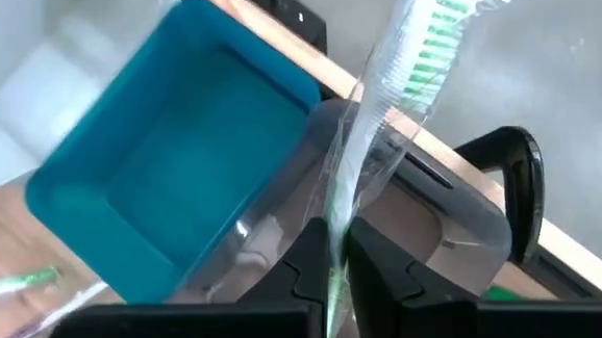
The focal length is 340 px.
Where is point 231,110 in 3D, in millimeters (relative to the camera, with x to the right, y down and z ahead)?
(-58, -49, 284)

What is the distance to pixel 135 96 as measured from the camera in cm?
25.4

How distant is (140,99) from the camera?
261 mm

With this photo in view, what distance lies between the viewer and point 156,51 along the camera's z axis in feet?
0.787

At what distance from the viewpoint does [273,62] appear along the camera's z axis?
237 mm

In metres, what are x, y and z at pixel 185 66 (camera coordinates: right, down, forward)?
(-0.095, -0.085, 0.280)

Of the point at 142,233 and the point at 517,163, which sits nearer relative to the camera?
the point at 517,163

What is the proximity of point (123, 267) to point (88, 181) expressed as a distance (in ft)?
0.265

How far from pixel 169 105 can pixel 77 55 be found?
10.2 cm

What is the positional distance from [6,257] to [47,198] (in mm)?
108

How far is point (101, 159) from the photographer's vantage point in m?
0.268

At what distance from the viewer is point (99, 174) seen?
27.5 cm

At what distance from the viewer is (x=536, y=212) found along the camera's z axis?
21.4 cm

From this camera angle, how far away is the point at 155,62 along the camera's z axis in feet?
0.813

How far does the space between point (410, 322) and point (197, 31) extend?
10.35 inches

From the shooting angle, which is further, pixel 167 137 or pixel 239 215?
pixel 167 137

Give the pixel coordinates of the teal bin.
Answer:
(168, 182)

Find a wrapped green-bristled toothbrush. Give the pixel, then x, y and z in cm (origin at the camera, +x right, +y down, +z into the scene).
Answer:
[406,57], at (3.1, -3.3, 9.9)

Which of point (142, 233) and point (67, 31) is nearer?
point (142, 233)
